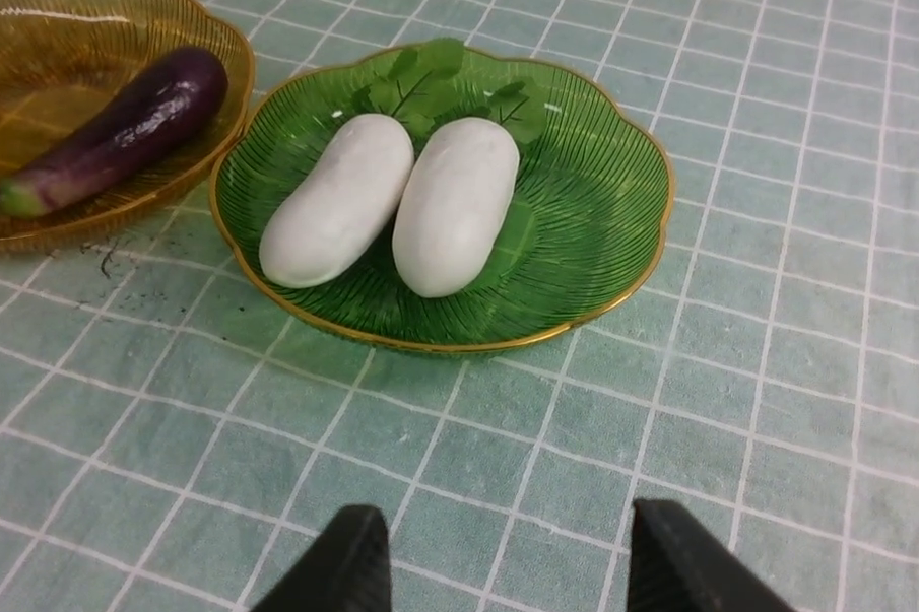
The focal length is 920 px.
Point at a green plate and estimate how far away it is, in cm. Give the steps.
Location: (581, 240)
Opposite edges: (234, 147), (660, 253)
Span in the image = √((660 - 234)² + (253 - 147)²) = 439 px
Physical span ≈ 24.7 cm
Depth = focal length · physical span / span in the image = 920 · 24.7 / 439 = 51.8 cm
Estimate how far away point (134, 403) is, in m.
0.45
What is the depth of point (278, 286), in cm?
48.4
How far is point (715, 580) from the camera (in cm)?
9.2
